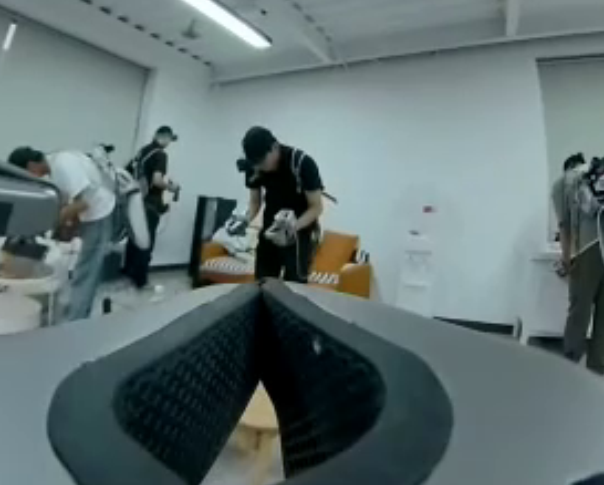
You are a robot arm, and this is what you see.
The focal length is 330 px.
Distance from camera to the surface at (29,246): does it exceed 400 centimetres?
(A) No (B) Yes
(A)
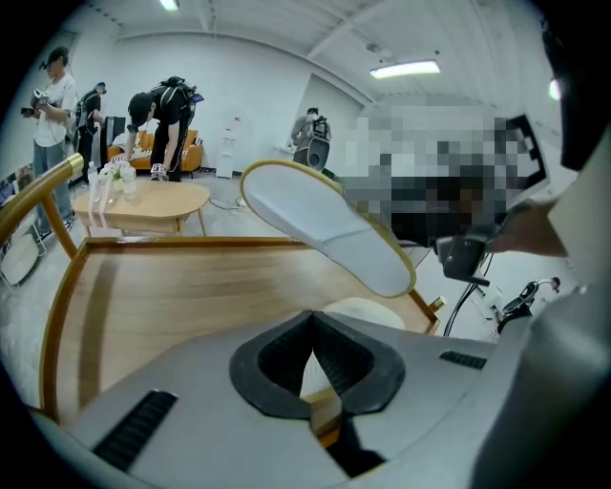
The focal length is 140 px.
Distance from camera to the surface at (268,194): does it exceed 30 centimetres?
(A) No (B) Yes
(A)
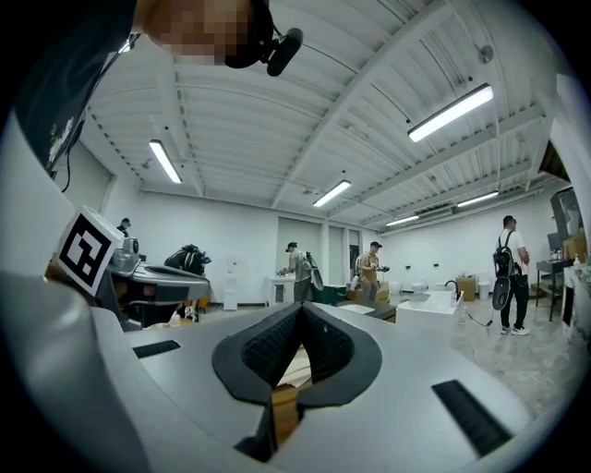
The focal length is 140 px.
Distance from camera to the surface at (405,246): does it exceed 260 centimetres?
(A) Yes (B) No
(A)
